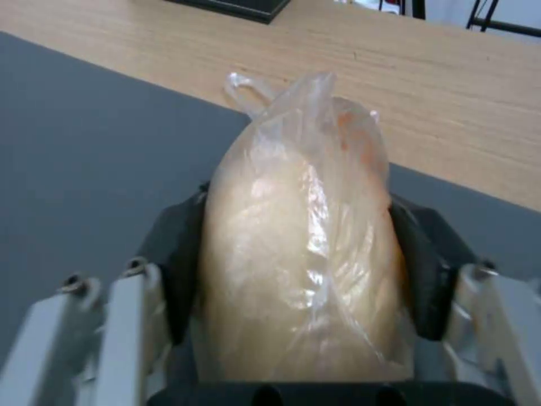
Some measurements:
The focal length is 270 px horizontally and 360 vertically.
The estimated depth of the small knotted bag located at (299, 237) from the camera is 89 millimeters.
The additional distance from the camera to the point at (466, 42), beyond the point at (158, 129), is 126 millimeters.
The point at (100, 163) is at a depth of 157 millimeters.
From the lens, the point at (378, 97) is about 219 millimeters away.
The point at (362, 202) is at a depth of 96 millimeters.
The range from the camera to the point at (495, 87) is 240 millimeters.
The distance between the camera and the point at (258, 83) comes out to 219 millimeters.
